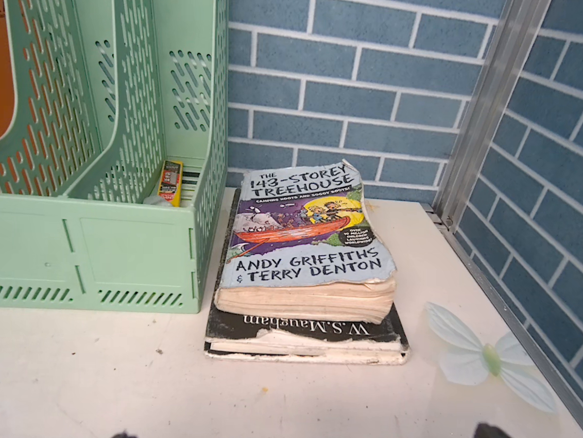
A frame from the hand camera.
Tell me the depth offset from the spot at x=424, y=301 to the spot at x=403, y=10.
approx. 8cm
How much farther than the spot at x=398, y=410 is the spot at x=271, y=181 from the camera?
approx. 15cm
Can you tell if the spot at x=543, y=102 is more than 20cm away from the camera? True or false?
true
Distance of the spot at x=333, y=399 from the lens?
approx. 23cm
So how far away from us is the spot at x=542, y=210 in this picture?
approx. 39cm
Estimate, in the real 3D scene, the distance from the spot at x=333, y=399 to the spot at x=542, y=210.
approx. 32cm
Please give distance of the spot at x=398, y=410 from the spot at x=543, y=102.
approx. 37cm
